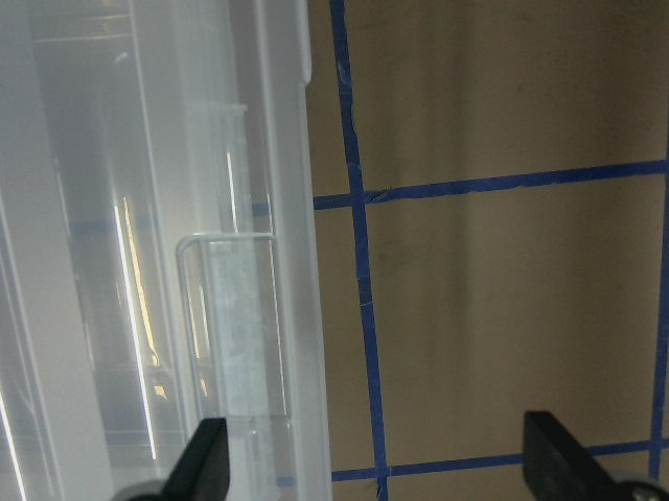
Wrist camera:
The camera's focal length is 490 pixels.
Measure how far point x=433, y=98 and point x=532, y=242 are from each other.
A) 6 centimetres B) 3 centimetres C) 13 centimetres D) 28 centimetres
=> C) 13 centimetres
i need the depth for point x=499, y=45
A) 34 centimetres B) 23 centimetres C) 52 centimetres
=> A) 34 centimetres
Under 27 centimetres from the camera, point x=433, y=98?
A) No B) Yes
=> A) No
